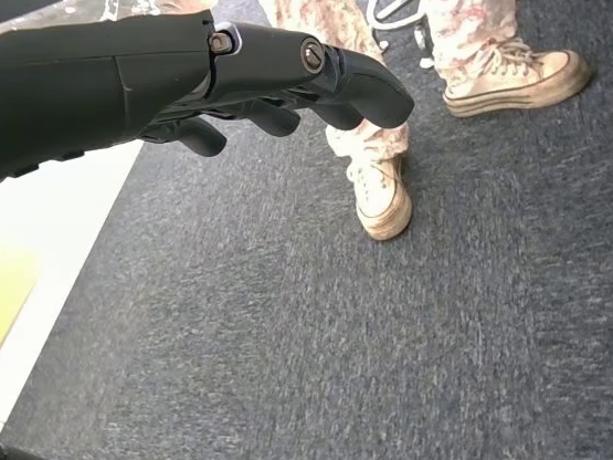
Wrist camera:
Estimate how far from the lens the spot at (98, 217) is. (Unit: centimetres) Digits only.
203.7

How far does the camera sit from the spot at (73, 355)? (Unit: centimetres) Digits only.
154.1

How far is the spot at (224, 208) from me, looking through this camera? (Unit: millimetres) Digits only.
1388

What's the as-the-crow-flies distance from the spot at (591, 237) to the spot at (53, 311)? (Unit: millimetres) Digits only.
1848

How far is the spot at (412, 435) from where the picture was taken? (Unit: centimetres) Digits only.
67.0

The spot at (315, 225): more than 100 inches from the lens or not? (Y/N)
N

